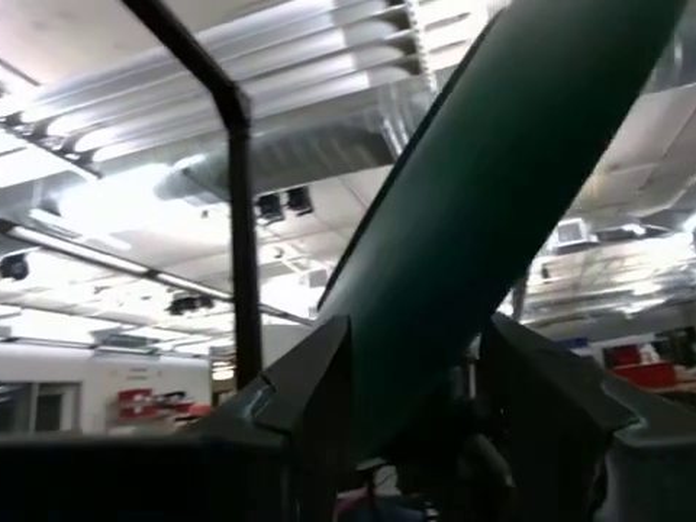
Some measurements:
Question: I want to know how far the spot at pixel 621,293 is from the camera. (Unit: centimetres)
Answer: approximately 443.5 centimetres

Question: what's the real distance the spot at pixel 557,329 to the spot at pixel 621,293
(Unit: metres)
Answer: approximately 0.740 metres

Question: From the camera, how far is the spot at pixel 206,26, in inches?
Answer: approximately 75.6 inches

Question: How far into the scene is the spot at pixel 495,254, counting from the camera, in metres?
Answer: approximately 0.107 metres

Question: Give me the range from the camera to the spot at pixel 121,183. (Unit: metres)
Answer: approximately 2.623 metres

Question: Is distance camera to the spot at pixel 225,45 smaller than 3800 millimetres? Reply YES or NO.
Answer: YES

